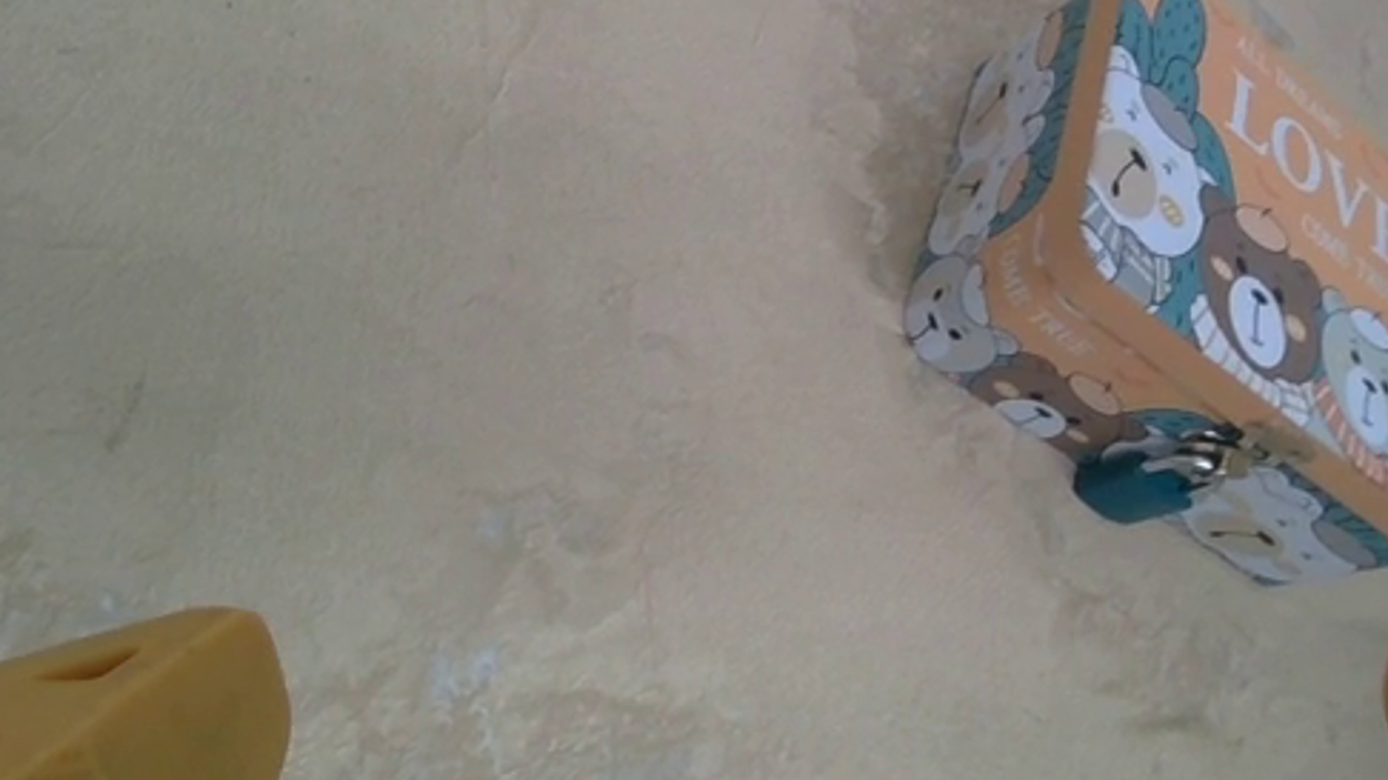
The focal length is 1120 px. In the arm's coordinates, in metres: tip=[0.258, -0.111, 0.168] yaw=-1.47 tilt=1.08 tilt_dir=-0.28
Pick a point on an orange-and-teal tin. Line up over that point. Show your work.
Orange-and-teal tin: pixel (1212, 275)
Going straight down, the gripper lands at: (352, 750)
Error right in the picture: about 0.174 m
Error up in the picture: about 0.116 m
Picture right, in the arm's axes = (cos(yaw), sin(yaw)) = (cos(-1.47), sin(-1.47)) = (0.101, -0.995)
Picture up, in the arm's axes = (-sin(yaw), cos(yaw)) = (0.995, 0.101)
Move = error right * picture right + error up * picture up = 0.174 * (0.101, -0.995) + 0.116 * (0.995, 0.101) = (0.133, -0.161) m
Goal = tip + move = (0.258, -0.111) + (0.133, -0.161) = (0.391, -0.272) m
Length of the move = sqrt(0.133^2 + (-0.161)^2) = 0.209 m
Lined up before moving (within 0.02 m)? 0.209 >= 0.02, so no
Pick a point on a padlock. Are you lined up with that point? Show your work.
Padlock: pixel (1143, 481)
Going straight down, the gripper lands at: (352, 750)
Error right in the picture: about 0.198 m
Error up in the picture: about 0.079 m
Picture right, in the arm's axes = (cos(yaw), sin(yaw)) = (cos(-1.47), sin(-1.47)) = (0.101, -0.995)
Picture up, in the arm's axes = (-sin(yaw), cos(yaw)) = (0.995, 0.101)
Move = error right * picture right + error up * picture up = 0.198 * (0.101, -0.995) + 0.079 * (0.995, 0.101) = (0.099, -0.189) m
Goal = tip + move = (0.258, -0.111) + (0.099, -0.189) = (0.357, -0.300) m
Length of the move = sqrt(0.099^2 + (-0.189)^2) = 0.213 m
Lined up (within 0.02 m)? 0.213 >= 0.02, so no
